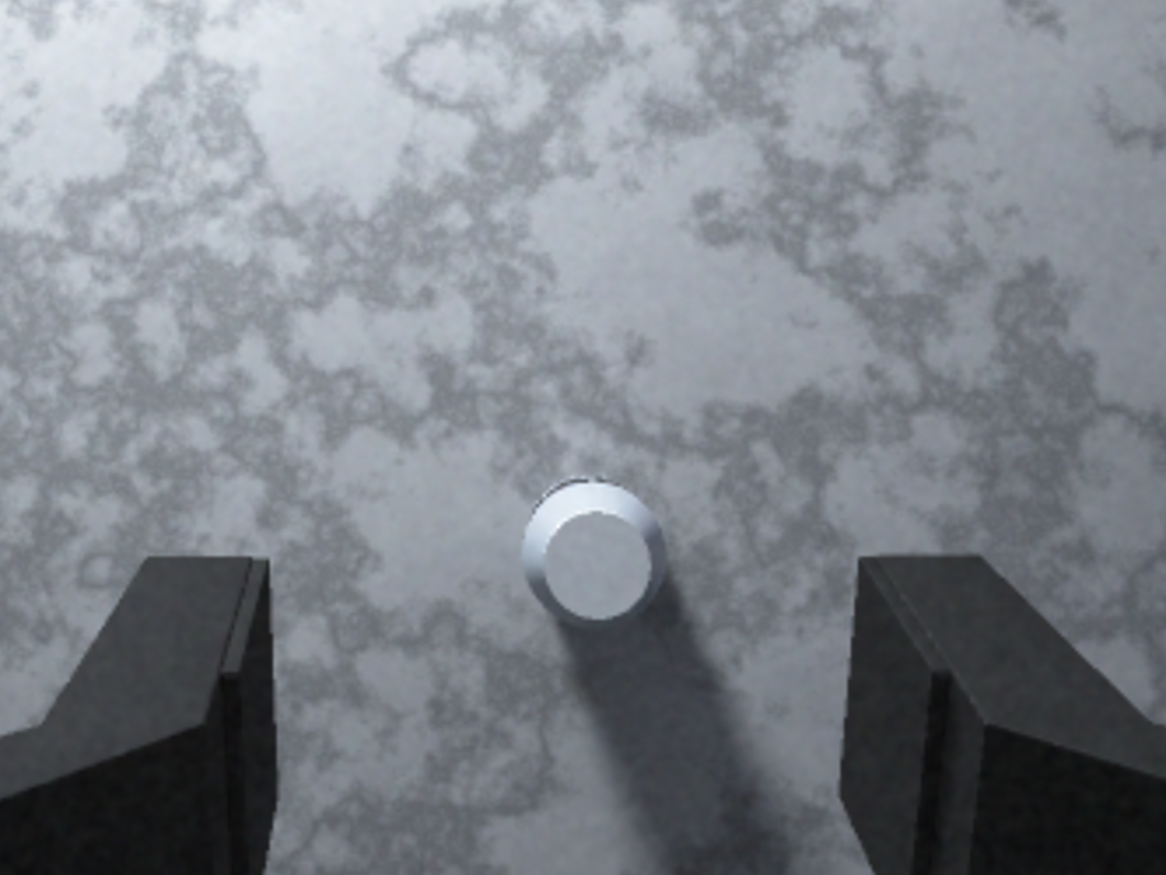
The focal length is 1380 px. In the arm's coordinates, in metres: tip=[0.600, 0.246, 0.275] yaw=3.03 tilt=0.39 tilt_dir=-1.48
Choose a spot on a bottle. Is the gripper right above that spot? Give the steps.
Bottle: pixel (593, 554)
Going straight down, the gripper lands at: (555, 502)
Gap right in the image ~ 0.011 m
Gap up in the image ~ -0.014 m
Image right, in the arm's axes = (cos(yaw), sin(yaw)) = (cos(3.03), sin(3.03)) = (-0.994, 0.111)
Image up, in the arm's axes = (-sin(yaw), cos(yaw)) = (-0.111, -0.994)
Move = gap right * image right + gap up * image up = 0.011 * (-0.994, 0.111) + (-0.014) * (-0.111, -0.994) = (-0.009, 0.015) m
Target = tip + move = (0.600, 0.246) + (-0.009, 0.015) = (0.591, 0.261) m
Length of the move = sqrt((-0.009)**2 + 0.015**2) = 0.017 m
Lined up (within 0.02 m)? 0.017 < 0.02, so yes
